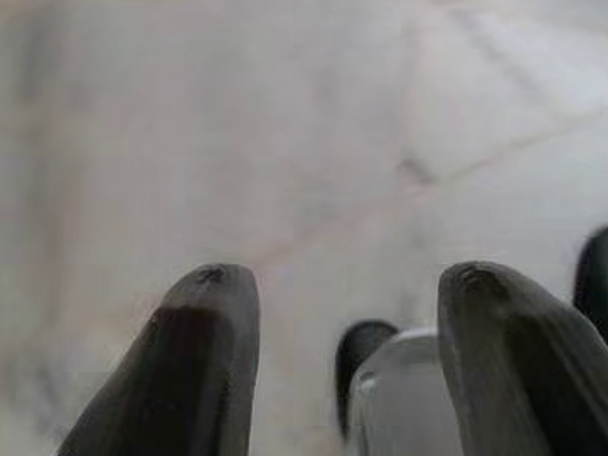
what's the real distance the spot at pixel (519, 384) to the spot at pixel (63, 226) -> 614 millimetres
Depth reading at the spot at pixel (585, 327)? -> 76 millimetres
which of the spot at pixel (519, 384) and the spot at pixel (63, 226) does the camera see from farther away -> the spot at pixel (63, 226)
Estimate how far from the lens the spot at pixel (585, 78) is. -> 625 millimetres
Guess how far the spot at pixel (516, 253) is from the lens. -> 628 millimetres
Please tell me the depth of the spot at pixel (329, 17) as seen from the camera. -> 628 millimetres
